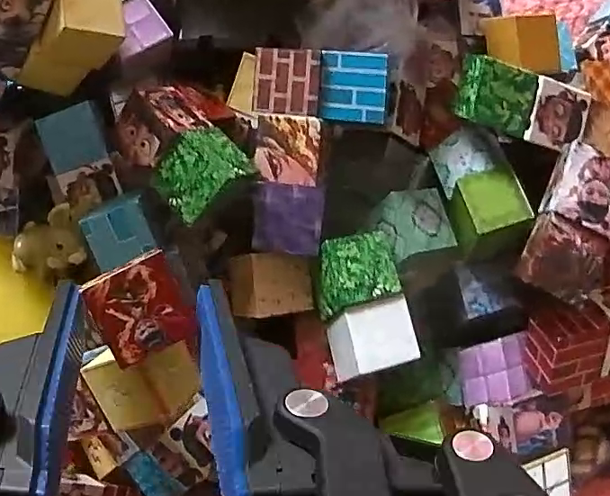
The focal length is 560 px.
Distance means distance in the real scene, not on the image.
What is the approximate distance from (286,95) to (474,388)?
11.6cm

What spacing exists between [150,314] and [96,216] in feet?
0.18

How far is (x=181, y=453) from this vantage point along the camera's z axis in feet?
0.55

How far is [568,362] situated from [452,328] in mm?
46

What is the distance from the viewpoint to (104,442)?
0.19m

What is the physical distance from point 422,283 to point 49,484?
5.45 inches

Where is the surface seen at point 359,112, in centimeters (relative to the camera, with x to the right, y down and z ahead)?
(1.7, -3.9, 16.2)

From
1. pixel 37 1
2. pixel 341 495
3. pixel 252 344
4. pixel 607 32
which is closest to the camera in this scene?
pixel 341 495

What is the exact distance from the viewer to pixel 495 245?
175mm

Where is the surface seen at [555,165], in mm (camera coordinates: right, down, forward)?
(84, -23, 169)

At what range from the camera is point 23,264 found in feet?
0.58

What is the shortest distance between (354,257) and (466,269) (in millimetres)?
44

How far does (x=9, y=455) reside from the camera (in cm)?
6.9

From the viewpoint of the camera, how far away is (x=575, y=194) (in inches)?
5.55

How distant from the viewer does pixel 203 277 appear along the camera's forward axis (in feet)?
0.59

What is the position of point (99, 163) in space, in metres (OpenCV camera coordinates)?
(-0.068, -0.028, 0.175)

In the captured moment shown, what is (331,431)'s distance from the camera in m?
0.08

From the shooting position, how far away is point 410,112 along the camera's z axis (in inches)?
7.42

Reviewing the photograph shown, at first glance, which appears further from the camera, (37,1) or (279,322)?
(279,322)

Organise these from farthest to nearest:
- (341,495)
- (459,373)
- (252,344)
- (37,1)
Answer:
(459,373) > (37,1) > (252,344) > (341,495)

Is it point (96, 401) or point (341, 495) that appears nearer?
point (341, 495)

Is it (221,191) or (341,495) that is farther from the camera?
(221,191)

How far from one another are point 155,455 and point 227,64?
13.8 cm
